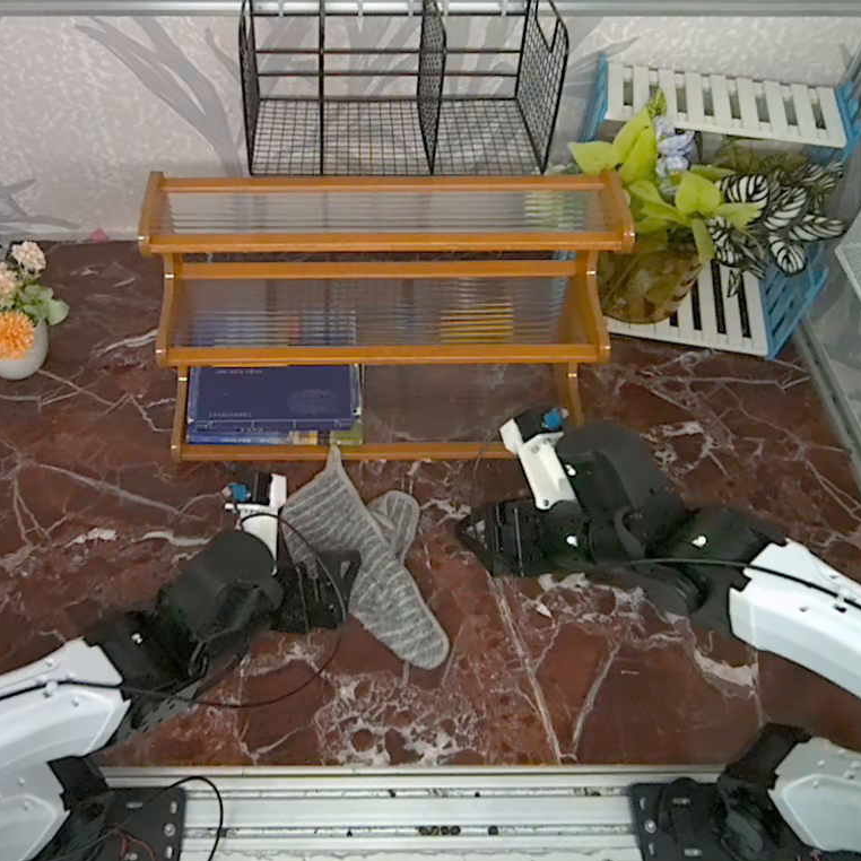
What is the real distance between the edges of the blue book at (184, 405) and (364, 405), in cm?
21.6
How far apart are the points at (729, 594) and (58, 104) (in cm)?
95.1
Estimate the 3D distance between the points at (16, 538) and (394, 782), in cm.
48.4
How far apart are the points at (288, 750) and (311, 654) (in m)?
0.091
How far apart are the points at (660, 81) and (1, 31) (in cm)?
80.9
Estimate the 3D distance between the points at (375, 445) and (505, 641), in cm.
26.0
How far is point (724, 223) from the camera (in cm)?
88.5
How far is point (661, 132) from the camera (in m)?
0.937
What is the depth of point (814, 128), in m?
0.974
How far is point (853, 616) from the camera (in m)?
0.512
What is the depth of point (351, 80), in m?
1.073
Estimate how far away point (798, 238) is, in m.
0.910
